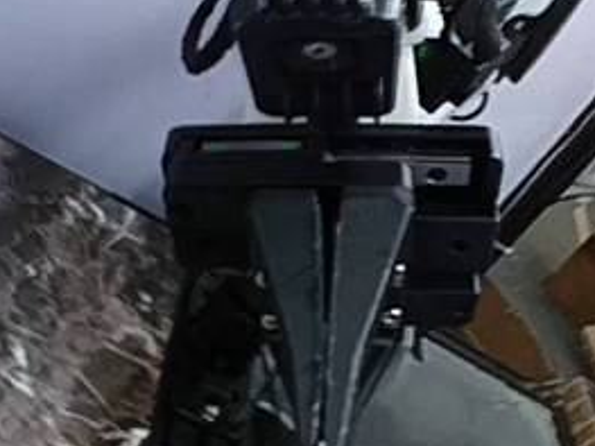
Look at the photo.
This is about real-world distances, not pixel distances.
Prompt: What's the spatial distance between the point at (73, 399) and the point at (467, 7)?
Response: 38.6 cm

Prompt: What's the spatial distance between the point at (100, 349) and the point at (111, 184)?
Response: I'd say 28.0 cm.

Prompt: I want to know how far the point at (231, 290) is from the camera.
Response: It's roughly 63.2 cm from the lens.

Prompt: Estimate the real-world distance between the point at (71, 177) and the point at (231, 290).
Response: Roughly 22.9 cm in a straight line.

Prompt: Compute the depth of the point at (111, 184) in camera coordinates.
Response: Around 82.8 cm.

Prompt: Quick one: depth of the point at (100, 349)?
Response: It's 59.1 cm away.

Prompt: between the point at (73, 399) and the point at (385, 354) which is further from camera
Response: The point at (73, 399) is more distant.

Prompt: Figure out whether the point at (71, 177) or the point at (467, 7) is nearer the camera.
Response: That would be the point at (467, 7).

